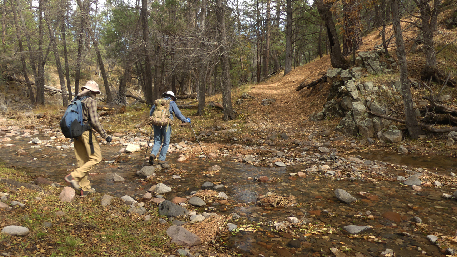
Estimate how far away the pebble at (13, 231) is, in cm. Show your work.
Edge pixels: (2, 229), (28, 231)
Real size ≈ 27.7 cm
Apparent size = √((28 - 2)² + (231 - 229)²) = 26 px
Focal length ≈ 240 px
Distance from the camera = focal length × real size / apparent size = 240 × 27.7 / 26 = 255.7 cm
